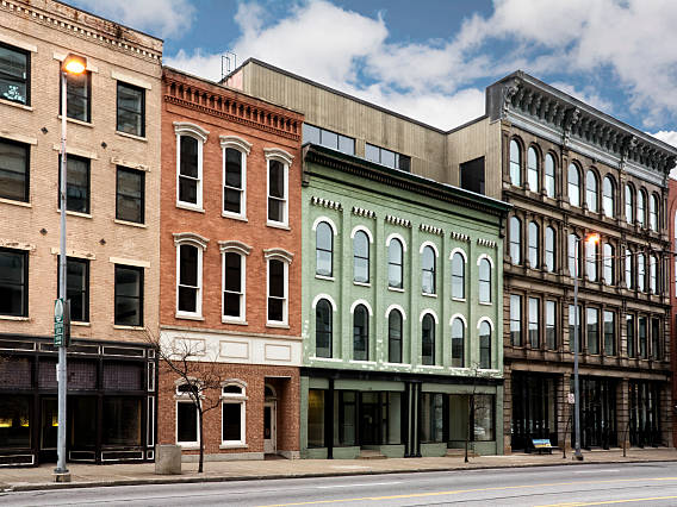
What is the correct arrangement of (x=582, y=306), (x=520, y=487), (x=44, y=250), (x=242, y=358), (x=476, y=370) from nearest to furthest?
(x=520, y=487) < (x=44, y=250) < (x=242, y=358) < (x=476, y=370) < (x=582, y=306)

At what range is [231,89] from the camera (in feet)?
106

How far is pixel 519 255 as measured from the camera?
148 ft

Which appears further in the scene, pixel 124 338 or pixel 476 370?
pixel 476 370

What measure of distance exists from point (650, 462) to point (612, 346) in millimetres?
11898

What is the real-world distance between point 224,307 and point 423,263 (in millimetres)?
11467

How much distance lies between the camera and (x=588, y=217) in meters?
49.6

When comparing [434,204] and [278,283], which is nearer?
[278,283]

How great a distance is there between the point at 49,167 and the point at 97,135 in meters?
1.99

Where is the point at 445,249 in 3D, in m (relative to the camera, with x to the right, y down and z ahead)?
(4.91, -0.19, 40.64)

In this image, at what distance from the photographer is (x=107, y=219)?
93.3 ft

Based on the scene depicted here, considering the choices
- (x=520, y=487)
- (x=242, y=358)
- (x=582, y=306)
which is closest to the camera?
(x=520, y=487)

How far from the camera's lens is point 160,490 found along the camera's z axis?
1975 cm

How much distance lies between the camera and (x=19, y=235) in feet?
86.4

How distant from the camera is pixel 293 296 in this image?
3387cm

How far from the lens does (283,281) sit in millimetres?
33713

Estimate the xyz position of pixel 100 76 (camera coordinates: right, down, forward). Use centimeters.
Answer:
(-773, -576, 2868)

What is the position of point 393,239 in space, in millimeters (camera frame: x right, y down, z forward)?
(2414, -597, 38444)

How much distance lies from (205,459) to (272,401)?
4.58 m

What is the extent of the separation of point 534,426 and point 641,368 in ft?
38.6

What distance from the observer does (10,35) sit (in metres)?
26.5

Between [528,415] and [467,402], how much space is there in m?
4.77
